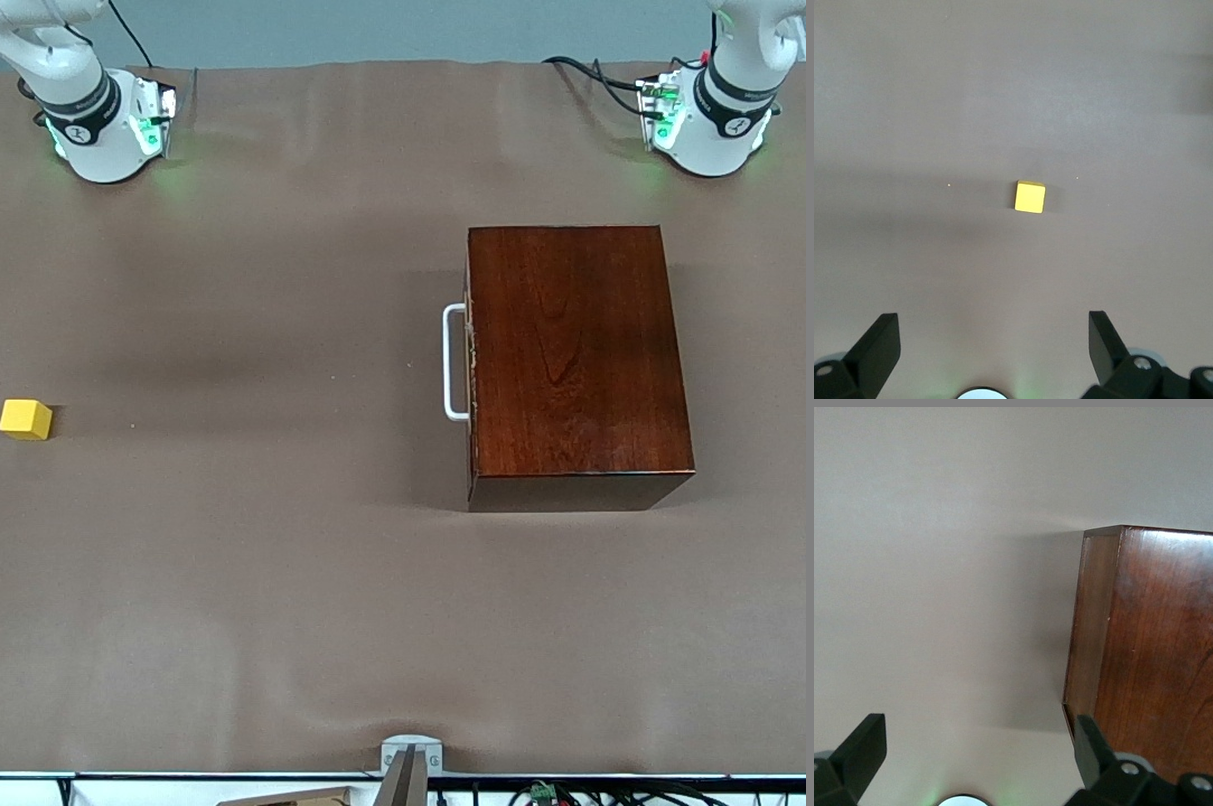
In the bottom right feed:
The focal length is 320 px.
Query: How far does the camera sit from the box located at (1181, 656)? Report lengths in inches. No need to be exact. Answer in a sentence.
Result: From where the picture was taken, the box located at (1181, 656) is about 16 in away.
Query: Estimate how far from the lens the spot at (1197, 656) is. Report lengths in inches. No need to be exact. Answer in a sentence.
Result: Looking through the camera, the spot at (1197, 656) is about 16 in away.
Query: does the spot at (913, 502) sit further than 11 in away from the lens
Return a boolean.
Result: true
Query: Estimate the camera's range to the spot at (1012, 729). Report lengths in inches. No need to be exact. Answer in a sentence.
Result: The range from the camera to the spot at (1012, 729) is 26 in.
Query: The spot at (980, 531) or the spot at (1161, 766), which one's closer? Answer in a sentence.
Result: Out of the spot at (1161, 766) and the spot at (980, 531), closest to the camera is the spot at (1161, 766).
Query: Nearer to camera: the spot at (1195, 688), or the spot at (1024, 522)? Answer in a sentence.
Result: Comparing the spot at (1195, 688) and the spot at (1024, 522), the smaller distance from the camera belongs to the spot at (1195, 688).
